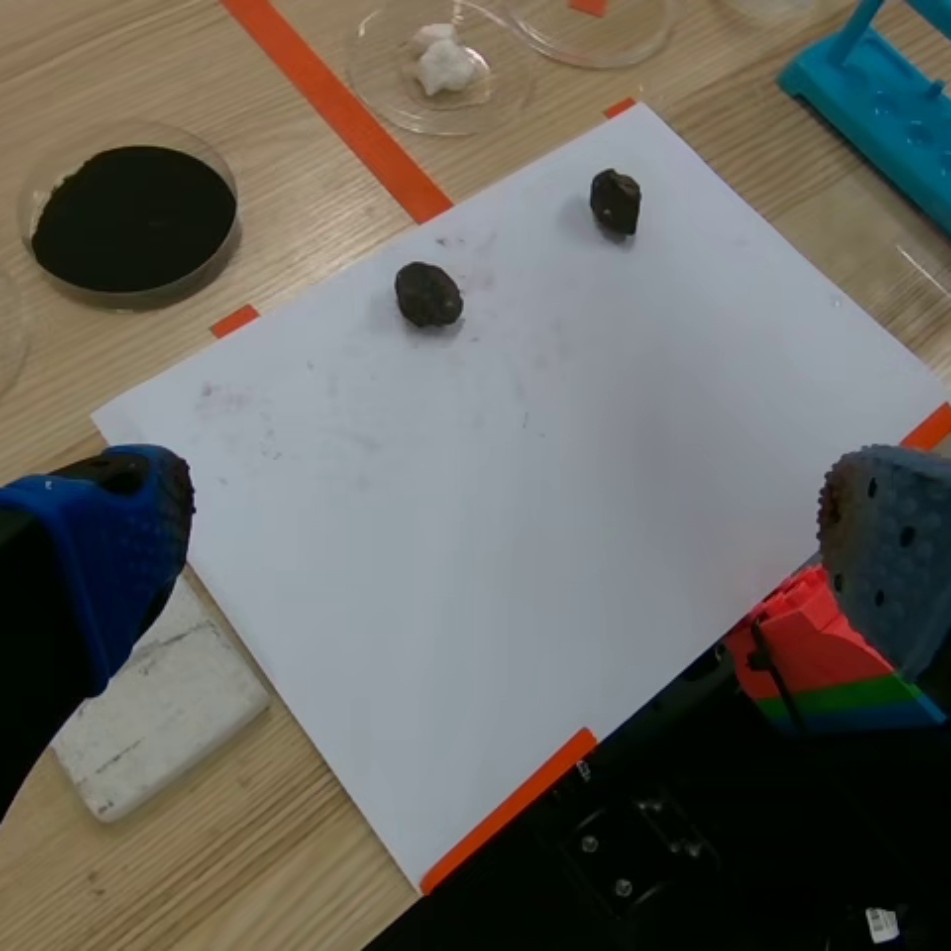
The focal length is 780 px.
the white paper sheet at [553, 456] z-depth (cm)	31.0
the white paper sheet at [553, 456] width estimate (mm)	212
